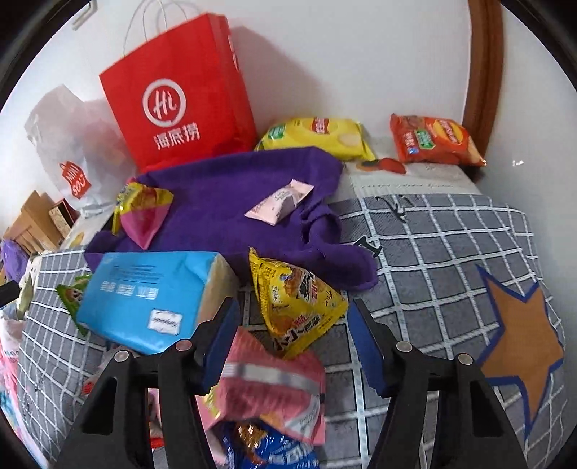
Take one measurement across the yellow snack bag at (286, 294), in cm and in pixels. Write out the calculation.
Actual span ~ 8.4 cm
Edges: (250, 250), (321, 336)
Span in pixels = sqrt((321 - 250)**2 + (336 - 250)**2) = 112 px
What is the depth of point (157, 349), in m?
0.11
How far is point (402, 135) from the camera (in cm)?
31.9
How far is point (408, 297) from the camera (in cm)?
16.9
